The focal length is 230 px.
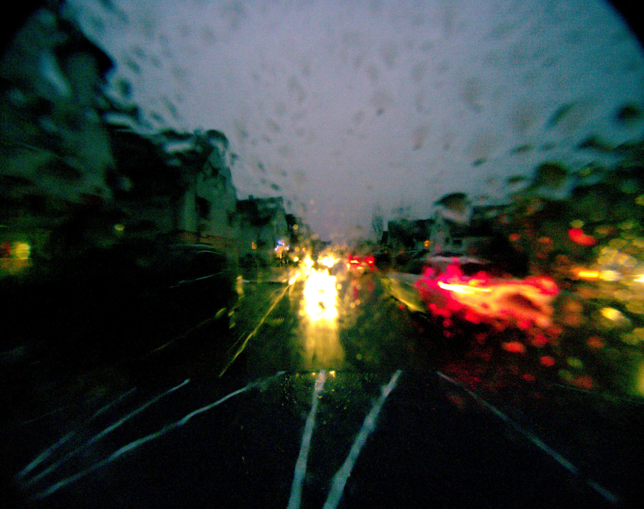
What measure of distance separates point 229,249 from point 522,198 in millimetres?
17204

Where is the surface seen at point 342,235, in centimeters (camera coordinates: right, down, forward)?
(581, -661, 6929)

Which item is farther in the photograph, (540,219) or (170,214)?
(170,214)

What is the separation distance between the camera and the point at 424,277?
5.05 m

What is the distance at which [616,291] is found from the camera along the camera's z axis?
493 cm

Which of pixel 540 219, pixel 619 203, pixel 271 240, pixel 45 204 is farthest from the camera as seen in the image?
pixel 271 240

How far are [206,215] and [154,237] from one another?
340 cm

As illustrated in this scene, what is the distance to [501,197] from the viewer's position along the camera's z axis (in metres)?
8.02

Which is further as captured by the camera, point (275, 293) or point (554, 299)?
point (275, 293)

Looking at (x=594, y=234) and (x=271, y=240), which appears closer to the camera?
(x=594, y=234)

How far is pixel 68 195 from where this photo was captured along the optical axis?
597cm

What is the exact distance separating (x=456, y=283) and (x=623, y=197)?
77.4ft

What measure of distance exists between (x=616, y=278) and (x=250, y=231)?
32829 mm

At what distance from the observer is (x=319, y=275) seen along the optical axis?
19546mm

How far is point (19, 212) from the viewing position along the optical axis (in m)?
5.08

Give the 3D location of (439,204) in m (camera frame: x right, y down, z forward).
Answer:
(19.64, -8.83, 38.36)

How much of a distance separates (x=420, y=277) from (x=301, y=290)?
20.8 ft

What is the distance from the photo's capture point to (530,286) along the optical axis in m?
3.33

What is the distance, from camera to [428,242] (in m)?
52.3

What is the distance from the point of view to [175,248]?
38.2 feet

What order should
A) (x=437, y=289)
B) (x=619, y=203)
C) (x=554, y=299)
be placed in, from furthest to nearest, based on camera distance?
(x=619, y=203), (x=437, y=289), (x=554, y=299)

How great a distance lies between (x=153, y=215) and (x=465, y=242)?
37698 mm

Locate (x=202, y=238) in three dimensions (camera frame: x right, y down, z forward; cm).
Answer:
(-671, -104, 1253)
